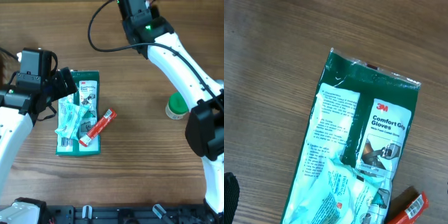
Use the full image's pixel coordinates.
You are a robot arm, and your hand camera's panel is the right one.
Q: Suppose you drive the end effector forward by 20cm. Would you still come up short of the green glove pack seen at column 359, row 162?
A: No
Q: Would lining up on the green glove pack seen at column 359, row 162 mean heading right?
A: Yes
